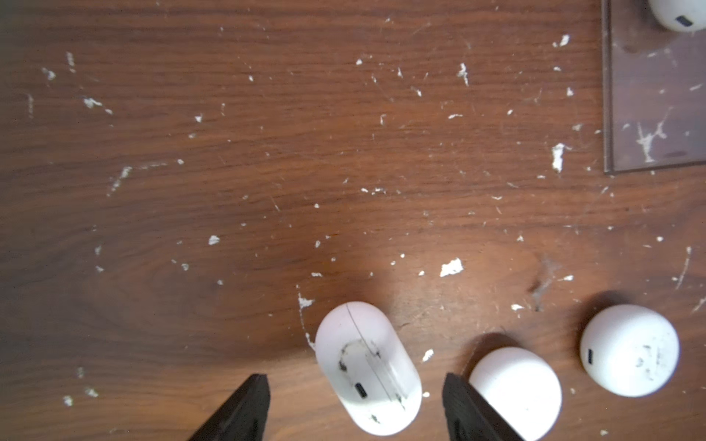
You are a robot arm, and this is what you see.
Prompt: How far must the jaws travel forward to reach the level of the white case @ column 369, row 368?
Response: 9 mm.

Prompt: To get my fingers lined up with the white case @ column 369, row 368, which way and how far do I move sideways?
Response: Right: 7 mm.

